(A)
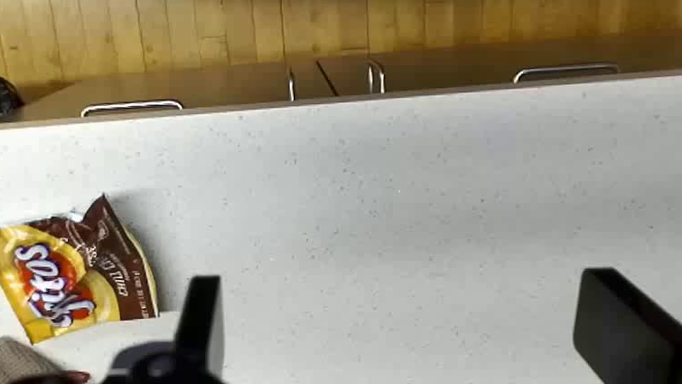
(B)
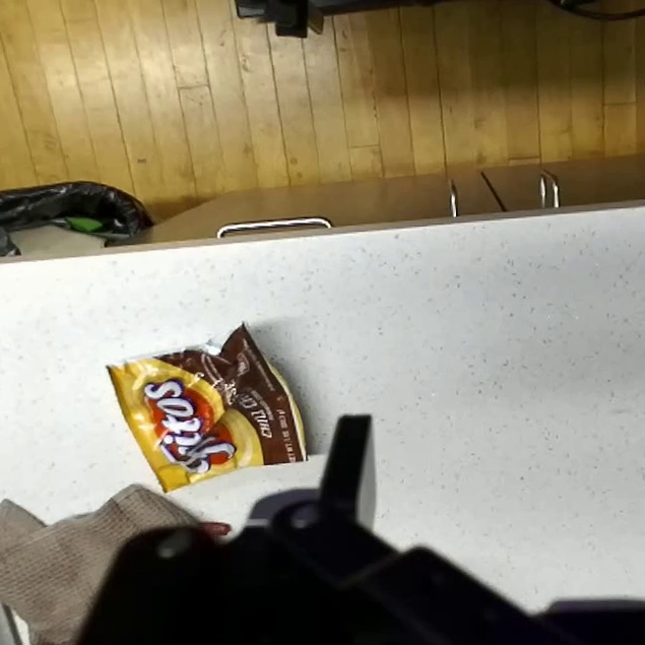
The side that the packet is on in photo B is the left.
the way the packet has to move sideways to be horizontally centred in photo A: right.
